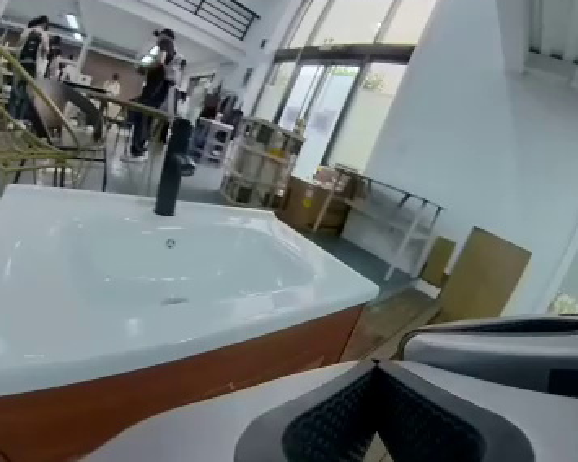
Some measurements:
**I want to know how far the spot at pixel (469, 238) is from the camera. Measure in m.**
Close to 1.854 m.

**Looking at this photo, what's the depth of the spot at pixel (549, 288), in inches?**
It's about 50.7 in away.

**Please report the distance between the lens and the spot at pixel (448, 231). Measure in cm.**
200.6 cm from the camera.

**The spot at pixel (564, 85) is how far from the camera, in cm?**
It's roughly 114.4 cm from the lens.

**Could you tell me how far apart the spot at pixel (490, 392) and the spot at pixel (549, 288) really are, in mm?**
That's roughly 2477 mm.

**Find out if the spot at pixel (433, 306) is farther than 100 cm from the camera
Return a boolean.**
True

